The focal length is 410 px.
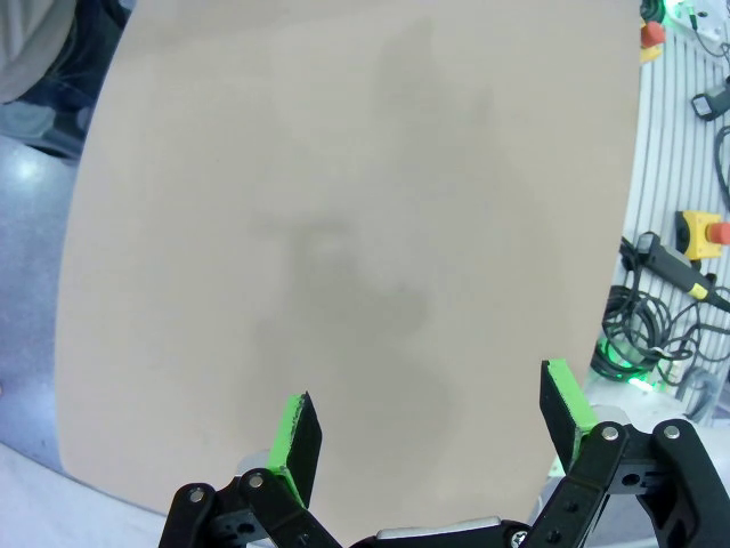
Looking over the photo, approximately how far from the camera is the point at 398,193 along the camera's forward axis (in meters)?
0.39

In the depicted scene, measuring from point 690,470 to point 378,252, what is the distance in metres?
0.34

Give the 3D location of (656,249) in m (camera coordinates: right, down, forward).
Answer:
(0.439, -0.048, 0.525)

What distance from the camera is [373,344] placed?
15.84 inches

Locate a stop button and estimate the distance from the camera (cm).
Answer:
(700, 235), 51.4 cm

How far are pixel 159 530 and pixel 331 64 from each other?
6.028 feet

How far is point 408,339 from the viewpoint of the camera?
15.96 inches

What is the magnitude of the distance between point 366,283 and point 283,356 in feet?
0.35

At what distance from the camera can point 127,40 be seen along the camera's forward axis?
0.34 meters

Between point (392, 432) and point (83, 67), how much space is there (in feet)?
2.38

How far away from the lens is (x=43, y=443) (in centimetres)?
131.4

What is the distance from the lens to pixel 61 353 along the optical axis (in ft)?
1.22

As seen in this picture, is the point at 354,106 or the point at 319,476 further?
the point at 319,476

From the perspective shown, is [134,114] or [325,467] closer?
[134,114]

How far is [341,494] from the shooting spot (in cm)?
41.9

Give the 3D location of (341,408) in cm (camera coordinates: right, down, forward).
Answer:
(-2.7, 12.9, 40.7)

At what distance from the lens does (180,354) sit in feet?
1.26
